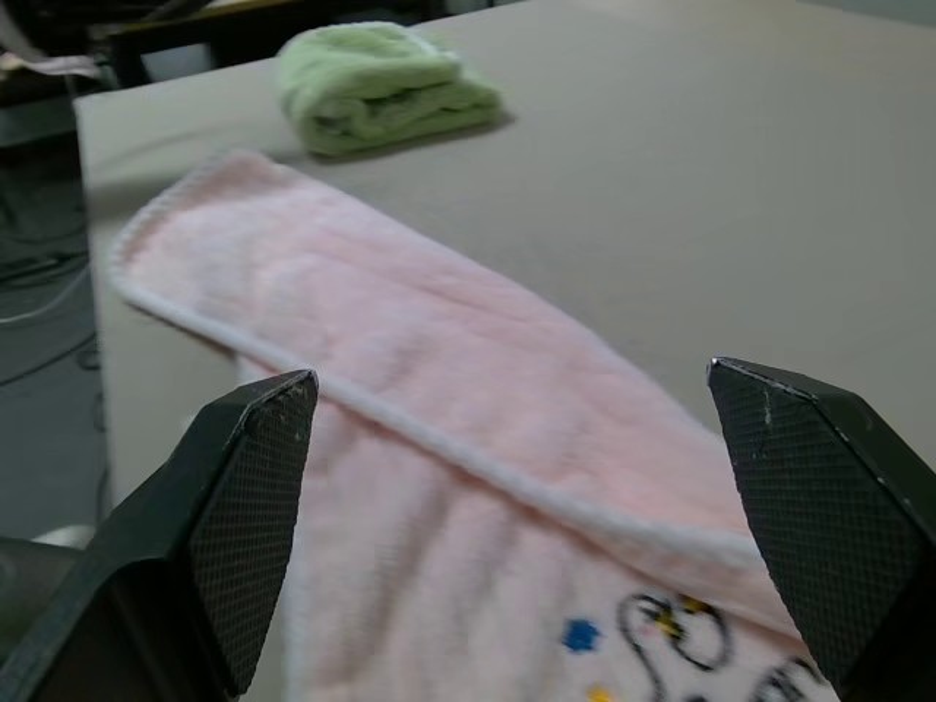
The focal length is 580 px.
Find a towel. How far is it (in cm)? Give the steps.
Position in the image: (369, 84)
Endpoints: (280, 101), (461, 63)
Size in the image = √((461 − 280)² + (101 − 63)²) = 185 px
True size ≈ 13.9 cm
Distance from the camera = focal length × true size ÷ size in the image = 580 × 13.9 ÷ 185 = 43.6 cm
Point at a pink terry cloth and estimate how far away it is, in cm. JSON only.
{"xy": [521, 530], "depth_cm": 19.6}
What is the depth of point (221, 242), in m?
0.35
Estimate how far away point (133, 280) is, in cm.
33.1
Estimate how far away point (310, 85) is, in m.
0.42
